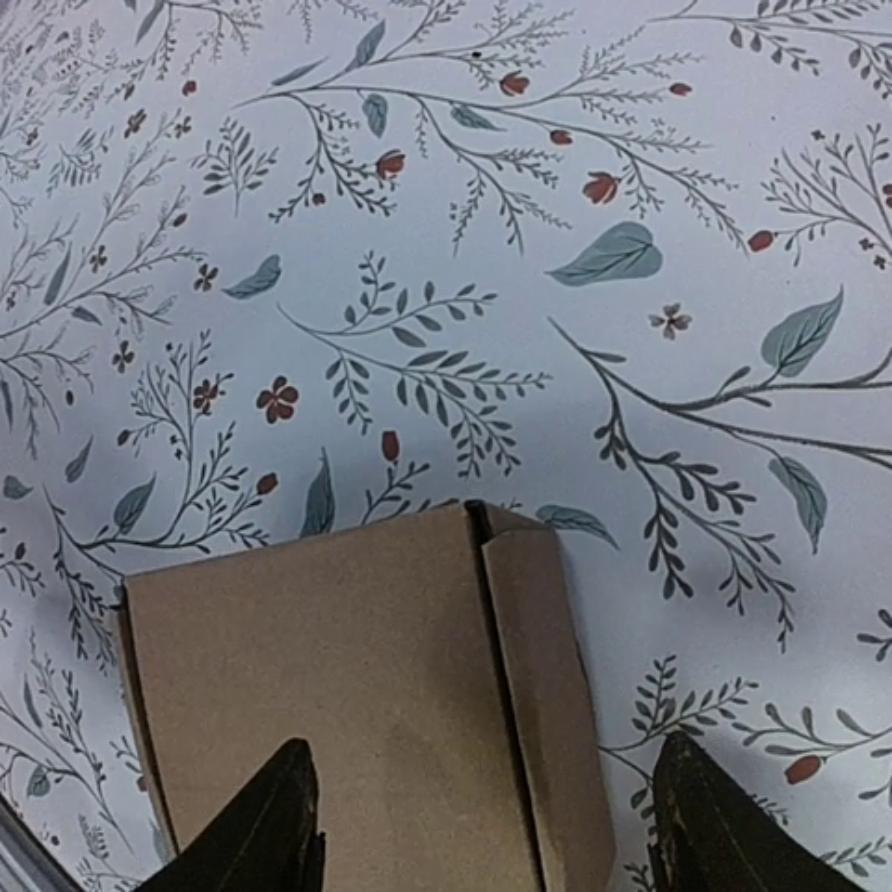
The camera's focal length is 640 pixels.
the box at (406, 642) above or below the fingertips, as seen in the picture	Above.
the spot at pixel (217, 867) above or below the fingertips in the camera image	Below.
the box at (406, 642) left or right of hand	Left.
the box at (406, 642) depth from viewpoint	12 cm.
